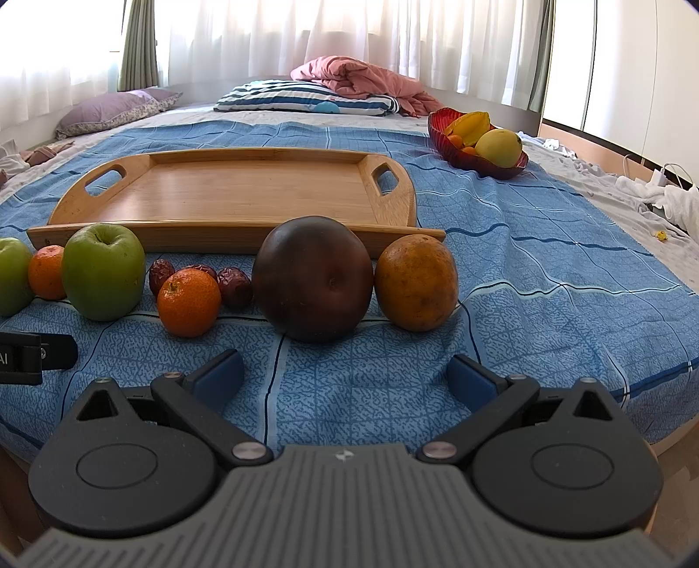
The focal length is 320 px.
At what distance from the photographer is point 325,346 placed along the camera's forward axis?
0.159 metres

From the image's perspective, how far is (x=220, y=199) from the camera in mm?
300

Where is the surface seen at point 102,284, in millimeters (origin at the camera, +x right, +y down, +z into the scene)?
(-131, 4, 140)

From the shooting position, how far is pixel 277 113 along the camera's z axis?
1.019 m

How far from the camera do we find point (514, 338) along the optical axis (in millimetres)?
159

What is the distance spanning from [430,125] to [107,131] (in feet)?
3.709

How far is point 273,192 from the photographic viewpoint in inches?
12.78

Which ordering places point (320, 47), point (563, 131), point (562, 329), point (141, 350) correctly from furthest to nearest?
point (320, 47) > point (563, 131) > point (562, 329) > point (141, 350)

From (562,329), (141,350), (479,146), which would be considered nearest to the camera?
(141,350)

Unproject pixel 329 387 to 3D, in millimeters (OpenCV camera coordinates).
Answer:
(-7, 47, 134)

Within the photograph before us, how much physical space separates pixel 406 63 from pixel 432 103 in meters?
0.295

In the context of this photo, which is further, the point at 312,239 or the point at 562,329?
the point at 562,329

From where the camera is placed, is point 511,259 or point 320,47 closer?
point 511,259

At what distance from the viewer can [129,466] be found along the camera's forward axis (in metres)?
0.044

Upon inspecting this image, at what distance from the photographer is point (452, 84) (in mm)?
1494

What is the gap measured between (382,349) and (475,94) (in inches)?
73.37

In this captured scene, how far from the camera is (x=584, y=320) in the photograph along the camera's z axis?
0.174 m

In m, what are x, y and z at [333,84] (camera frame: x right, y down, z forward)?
(-0.047, -0.734, 1.083)

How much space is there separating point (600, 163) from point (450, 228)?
1.293 m

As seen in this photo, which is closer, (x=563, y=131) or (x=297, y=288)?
(x=297, y=288)

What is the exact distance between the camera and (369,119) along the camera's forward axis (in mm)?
1000

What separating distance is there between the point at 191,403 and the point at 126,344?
0.109 meters

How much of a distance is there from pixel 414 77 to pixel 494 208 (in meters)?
1.505
